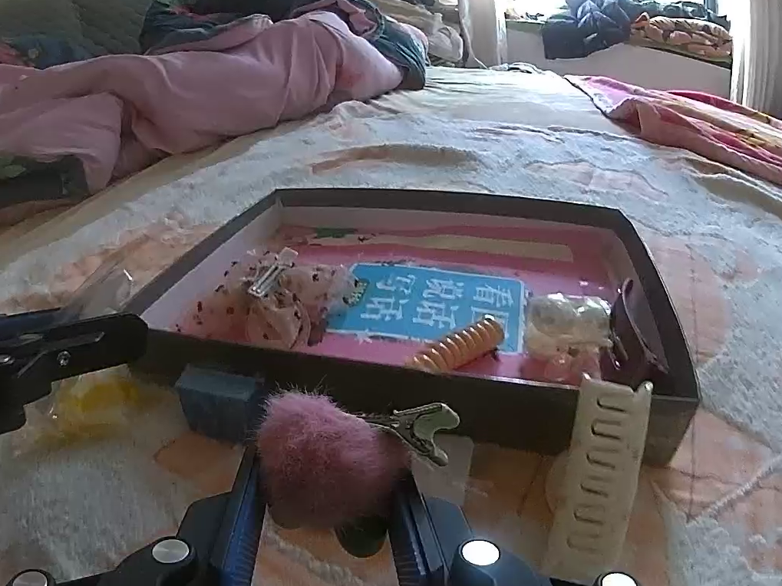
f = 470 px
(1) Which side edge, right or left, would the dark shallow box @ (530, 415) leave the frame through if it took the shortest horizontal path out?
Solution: right
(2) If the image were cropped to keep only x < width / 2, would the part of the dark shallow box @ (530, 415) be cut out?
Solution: yes
